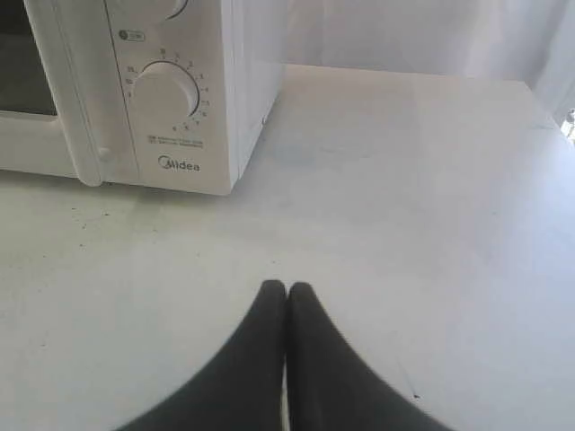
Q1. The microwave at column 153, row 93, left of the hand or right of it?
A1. Left.

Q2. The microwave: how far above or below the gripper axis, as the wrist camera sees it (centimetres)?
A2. Up 2.9 cm.

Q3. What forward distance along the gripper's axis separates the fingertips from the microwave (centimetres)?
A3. Approx. 22.4 cm.

